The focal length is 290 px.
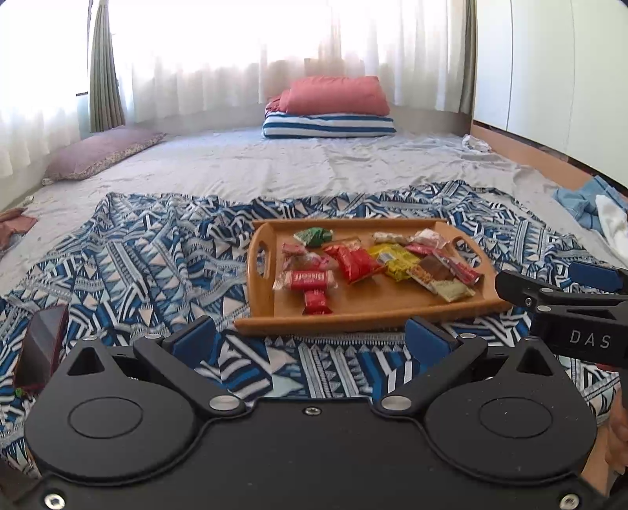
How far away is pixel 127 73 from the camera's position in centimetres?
127.7

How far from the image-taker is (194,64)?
4.426 ft

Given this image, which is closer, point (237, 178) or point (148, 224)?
point (148, 224)

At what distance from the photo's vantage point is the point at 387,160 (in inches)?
38.95

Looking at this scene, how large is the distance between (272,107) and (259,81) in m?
0.260

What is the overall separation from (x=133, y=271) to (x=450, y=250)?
1.757 feet

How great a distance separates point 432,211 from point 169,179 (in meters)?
0.752

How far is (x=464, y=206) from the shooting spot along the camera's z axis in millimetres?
613

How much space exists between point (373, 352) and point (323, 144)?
3.239 ft

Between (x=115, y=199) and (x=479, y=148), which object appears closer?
(x=115, y=199)

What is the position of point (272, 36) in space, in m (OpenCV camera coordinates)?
(-0.223, -1.187, 1.327)

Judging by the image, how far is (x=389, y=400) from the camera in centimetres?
6.0

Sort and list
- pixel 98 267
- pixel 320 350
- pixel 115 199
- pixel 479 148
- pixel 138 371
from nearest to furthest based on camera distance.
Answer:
1. pixel 138 371
2. pixel 320 350
3. pixel 98 267
4. pixel 115 199
5. pixel 479 148

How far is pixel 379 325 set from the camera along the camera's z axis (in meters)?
0.326

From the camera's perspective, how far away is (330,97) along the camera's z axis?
4.168 feet

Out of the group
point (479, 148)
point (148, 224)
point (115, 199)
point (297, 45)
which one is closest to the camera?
point (148, 224)

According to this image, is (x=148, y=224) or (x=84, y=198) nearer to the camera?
(x=148, y=224)

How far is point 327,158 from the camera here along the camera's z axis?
94.6 centimetres

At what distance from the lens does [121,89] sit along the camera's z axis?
4.338 ft

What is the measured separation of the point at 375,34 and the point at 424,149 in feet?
2.756

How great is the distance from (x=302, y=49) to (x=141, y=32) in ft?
3.326

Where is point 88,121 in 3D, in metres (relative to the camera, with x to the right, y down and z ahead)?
(-1.295, -0.731, 1.206)

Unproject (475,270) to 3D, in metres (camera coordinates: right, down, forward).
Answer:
(0.251, 0.035, 0.404)
